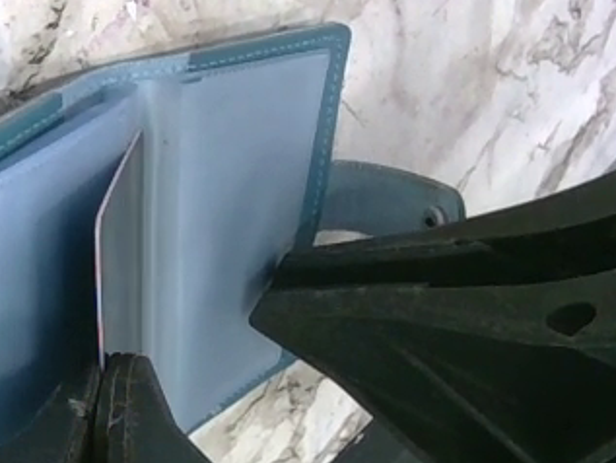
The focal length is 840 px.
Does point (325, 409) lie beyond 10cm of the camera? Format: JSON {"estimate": true}
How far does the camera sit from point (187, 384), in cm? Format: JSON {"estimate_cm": 20.9}
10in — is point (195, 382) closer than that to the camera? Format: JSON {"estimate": true}
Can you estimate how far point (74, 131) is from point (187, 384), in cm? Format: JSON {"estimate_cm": 8.9}
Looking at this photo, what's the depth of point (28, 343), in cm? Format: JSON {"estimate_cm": 13.5}
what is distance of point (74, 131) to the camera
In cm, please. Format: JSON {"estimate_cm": 14.0}
